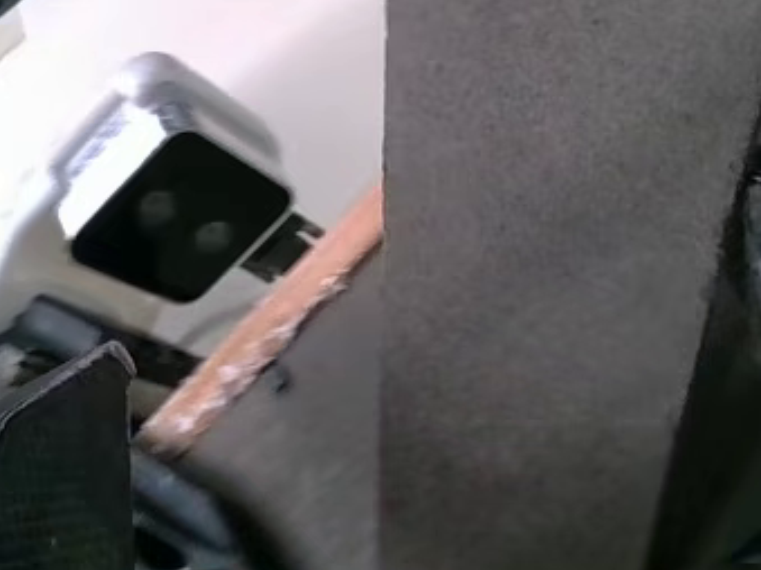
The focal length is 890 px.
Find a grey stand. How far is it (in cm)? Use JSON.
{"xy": [584, 151], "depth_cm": 8.9}
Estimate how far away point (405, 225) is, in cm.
9.5
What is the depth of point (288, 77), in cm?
42.3
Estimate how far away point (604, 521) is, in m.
0.095
